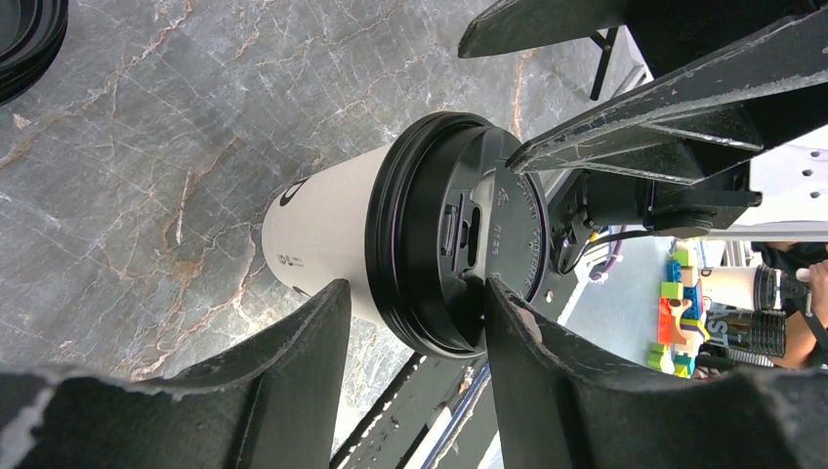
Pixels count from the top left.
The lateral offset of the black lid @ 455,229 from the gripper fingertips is 12 mm to the right.
